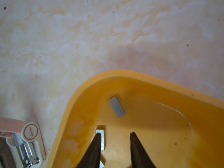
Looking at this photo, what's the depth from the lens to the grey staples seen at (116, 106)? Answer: 5.4 in
